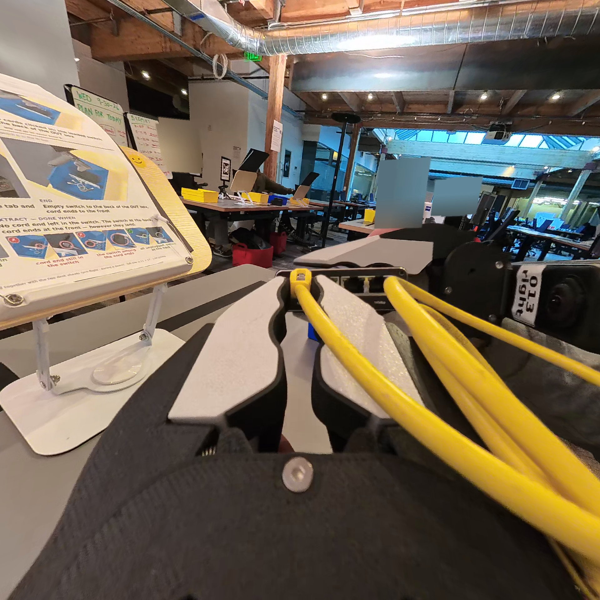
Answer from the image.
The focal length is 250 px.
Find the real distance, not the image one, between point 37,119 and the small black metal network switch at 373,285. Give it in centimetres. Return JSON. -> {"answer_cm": 48.0}
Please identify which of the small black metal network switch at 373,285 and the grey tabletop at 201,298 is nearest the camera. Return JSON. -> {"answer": "small black metal network switch"}
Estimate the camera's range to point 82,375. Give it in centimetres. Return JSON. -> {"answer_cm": 37.0}
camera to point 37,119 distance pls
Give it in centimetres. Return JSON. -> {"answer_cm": 32.7}
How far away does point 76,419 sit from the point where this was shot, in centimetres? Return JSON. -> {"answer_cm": 31.1}
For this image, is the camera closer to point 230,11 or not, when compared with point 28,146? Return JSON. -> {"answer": false}
